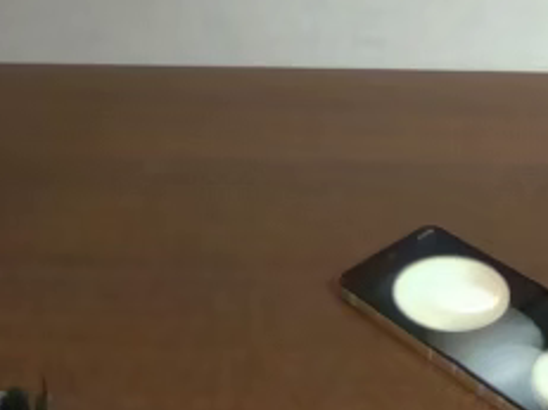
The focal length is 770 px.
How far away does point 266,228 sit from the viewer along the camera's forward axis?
44.1 centimetres

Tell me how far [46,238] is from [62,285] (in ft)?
0.16

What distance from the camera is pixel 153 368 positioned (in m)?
0.36

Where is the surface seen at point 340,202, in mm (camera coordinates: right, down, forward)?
(41, -1, 458)

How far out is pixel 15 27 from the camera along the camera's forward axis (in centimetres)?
66.0

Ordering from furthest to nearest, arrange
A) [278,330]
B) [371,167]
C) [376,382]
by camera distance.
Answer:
[371,167], [278,330], [376,382]

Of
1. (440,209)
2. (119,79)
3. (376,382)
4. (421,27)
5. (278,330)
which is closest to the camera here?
(376,382)

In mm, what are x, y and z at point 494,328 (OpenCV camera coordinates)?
(101, 57, 342)

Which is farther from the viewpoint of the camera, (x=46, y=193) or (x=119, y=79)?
(x=119, y=79)

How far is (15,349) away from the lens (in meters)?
0.38

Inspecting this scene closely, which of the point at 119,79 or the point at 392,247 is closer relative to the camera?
the point at 392,247

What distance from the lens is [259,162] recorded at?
19.90 inches

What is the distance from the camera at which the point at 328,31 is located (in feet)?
2.00

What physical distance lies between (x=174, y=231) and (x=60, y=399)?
125 millimetres

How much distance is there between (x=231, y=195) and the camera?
474 mm

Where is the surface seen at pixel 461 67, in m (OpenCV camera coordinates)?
(0.151, -0.111, 0.603)

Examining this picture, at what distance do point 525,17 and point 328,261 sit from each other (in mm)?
290

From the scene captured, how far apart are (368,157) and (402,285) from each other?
0.14 m

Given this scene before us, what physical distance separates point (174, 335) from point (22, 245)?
123 mm

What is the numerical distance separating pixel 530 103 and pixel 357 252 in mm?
222

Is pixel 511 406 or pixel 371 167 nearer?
pixel 511 406

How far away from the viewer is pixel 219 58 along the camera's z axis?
0.64 metres

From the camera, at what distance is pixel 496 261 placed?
38.1 cm
